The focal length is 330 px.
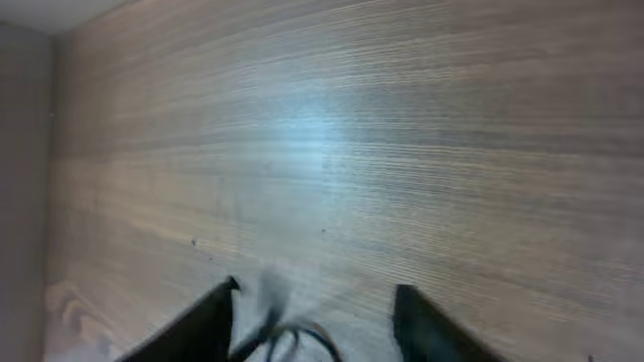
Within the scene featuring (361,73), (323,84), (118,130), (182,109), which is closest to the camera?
(361,73)

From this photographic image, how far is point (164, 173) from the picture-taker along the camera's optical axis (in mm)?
497

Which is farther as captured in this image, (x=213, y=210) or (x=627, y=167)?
(x=213, y=210)

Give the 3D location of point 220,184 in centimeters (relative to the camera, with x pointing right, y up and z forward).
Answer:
(-12.7, -0.6, 42.4)

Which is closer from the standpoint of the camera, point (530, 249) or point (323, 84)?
point (530, 249)

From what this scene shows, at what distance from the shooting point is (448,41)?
26.9 cm

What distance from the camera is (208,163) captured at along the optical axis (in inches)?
17.27

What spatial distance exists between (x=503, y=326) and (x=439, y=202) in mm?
104

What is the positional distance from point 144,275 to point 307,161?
372mm

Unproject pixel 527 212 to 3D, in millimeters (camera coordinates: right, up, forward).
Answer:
(154, -24, 238)

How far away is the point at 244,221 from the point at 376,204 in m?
0.18

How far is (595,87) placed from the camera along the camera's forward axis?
217 millimetres

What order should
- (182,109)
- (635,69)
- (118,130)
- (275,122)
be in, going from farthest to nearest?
1. (118,130)
2. (182,109)
3. (275,122)
4. (635,69)

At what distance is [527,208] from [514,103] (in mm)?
79

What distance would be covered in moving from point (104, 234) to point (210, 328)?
66.2 cm

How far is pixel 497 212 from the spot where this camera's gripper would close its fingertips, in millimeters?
207

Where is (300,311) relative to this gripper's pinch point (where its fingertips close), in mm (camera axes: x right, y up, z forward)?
(-20, -107, 258)

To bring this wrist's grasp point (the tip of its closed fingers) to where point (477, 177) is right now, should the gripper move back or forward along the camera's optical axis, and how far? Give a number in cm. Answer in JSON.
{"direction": "forward", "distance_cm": 16.2}

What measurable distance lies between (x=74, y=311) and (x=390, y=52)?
80.5 centimetres

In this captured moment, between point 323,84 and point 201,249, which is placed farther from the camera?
point 201,249

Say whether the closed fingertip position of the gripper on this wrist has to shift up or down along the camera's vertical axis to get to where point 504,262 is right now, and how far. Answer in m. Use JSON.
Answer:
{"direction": "down", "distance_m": 0.028}

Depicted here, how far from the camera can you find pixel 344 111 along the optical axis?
0.32m

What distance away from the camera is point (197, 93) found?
45.1cm

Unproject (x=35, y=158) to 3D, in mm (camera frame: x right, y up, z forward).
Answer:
(-659, 51, 752)

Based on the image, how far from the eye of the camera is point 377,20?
303 mm

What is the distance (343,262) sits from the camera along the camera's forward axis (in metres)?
0.32

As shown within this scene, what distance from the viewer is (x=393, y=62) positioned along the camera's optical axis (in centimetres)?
29.5
